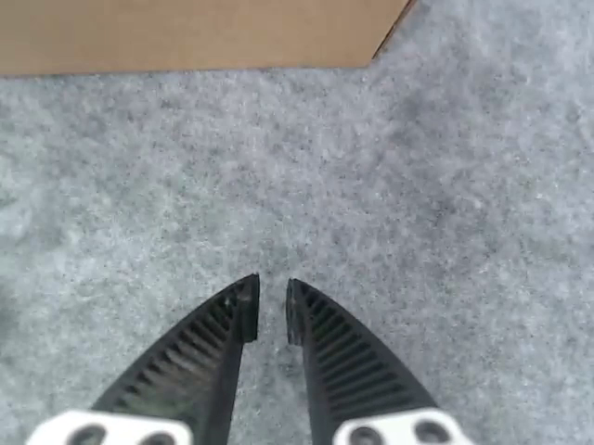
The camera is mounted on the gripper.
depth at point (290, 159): 179 mm.
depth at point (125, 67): 174 mm.
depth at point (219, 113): 178 mm.
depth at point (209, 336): 103 mm.
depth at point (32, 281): 162 mm.
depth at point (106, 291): 165 mm.
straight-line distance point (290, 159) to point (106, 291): 90 mm.
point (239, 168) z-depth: 176 mm.
